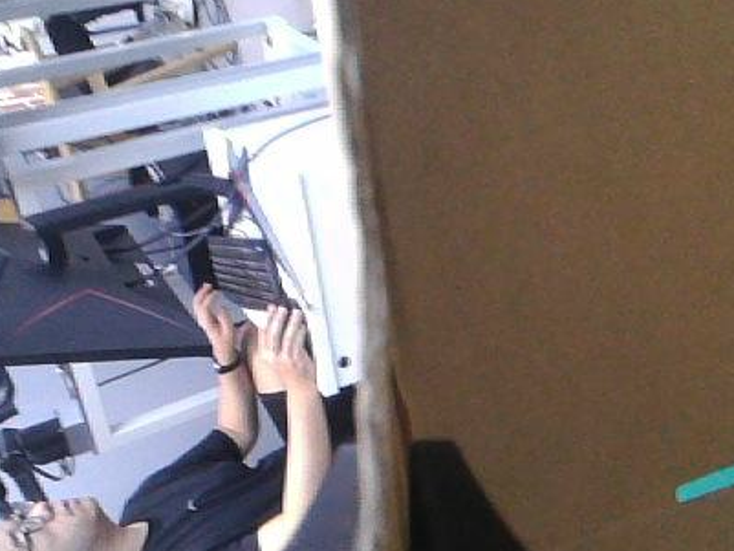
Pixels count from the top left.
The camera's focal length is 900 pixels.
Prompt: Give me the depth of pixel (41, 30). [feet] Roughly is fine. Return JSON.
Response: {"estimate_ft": 10}

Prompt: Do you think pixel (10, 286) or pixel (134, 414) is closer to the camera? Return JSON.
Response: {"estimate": "pixel (10, 286)"}

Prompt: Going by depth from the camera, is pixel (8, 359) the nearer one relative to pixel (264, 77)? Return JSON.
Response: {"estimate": true}

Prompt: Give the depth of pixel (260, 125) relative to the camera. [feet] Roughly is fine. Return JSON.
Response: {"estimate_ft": 5}

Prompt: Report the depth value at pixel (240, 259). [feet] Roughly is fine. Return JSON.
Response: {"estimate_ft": 5}

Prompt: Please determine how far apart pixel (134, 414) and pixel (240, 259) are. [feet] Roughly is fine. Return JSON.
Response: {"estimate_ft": 4}

